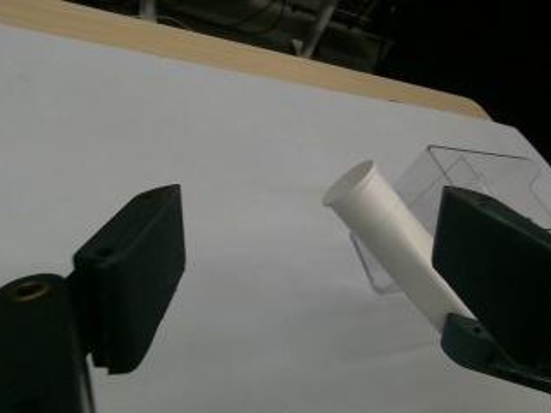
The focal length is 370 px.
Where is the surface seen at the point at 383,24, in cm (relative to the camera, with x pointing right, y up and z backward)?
(67.3, 113.5, -229.8)

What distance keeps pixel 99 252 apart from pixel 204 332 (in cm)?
15.0

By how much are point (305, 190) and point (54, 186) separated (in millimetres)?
185

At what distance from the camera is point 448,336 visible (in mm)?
156

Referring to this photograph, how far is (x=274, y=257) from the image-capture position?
26.3 cm

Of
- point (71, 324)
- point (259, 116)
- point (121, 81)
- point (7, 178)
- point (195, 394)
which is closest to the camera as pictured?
point (71, 324)

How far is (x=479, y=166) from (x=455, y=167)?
0.03 metres

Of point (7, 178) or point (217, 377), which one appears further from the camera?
point (7, 178)

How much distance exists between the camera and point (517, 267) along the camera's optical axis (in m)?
0.08

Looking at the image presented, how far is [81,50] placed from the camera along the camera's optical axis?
0.32 m

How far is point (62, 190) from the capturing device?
23.3 cm

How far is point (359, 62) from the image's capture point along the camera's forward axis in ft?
6.87

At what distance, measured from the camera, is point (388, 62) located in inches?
59.39

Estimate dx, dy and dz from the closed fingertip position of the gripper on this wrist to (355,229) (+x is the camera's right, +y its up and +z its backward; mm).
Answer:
(20, -3, -43)

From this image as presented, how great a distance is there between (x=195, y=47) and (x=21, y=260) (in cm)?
31.6

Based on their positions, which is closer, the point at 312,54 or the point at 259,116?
the point at 259,116

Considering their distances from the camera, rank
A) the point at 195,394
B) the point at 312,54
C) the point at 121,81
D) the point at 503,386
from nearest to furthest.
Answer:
the point at 195,394
the point at 503,386
the point at 121,81
the point at 312,54

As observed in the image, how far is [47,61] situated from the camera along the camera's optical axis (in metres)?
0.30

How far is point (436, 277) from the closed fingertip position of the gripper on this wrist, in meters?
0.07

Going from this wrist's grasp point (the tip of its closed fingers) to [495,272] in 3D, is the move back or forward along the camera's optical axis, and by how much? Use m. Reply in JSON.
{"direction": "back", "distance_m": 0.027}

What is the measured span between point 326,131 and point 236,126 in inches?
4.06

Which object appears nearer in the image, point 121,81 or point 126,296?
point 126,296

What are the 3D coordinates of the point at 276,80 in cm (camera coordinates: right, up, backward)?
(0.1, 14.2, -41.6)

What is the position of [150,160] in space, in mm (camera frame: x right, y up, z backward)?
(-91, 33, -275)

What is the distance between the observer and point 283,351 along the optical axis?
22.3 cm

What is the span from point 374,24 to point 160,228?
2.59 meters

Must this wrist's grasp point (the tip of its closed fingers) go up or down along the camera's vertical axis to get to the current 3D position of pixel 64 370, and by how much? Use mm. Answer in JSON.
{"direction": "down", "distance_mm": 17}
